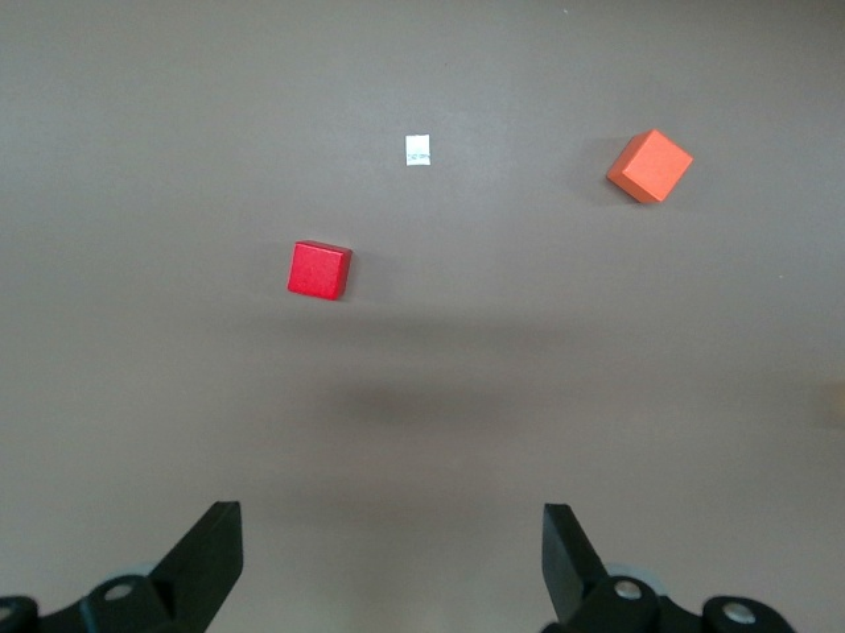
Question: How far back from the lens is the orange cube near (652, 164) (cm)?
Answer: 47.7 cm

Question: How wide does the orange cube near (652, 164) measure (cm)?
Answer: 6.0 cm

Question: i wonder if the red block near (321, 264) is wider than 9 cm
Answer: No

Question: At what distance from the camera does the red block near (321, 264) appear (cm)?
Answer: 50.4 cm

